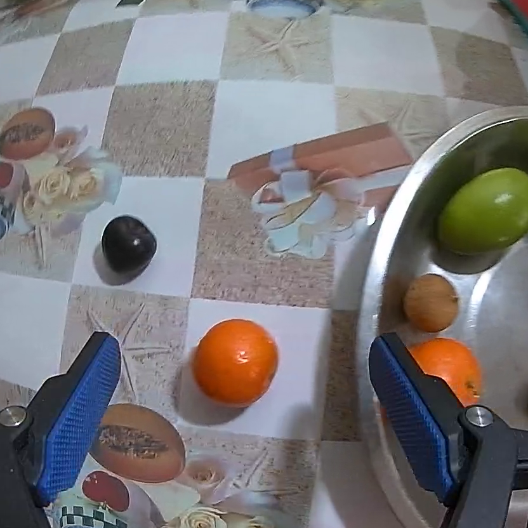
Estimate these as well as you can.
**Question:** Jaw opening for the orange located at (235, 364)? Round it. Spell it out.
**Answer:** three centimetres

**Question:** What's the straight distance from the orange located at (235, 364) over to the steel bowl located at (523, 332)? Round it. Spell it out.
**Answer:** fourteen centimetres

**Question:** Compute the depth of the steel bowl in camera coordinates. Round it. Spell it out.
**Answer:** fifteen centimetres

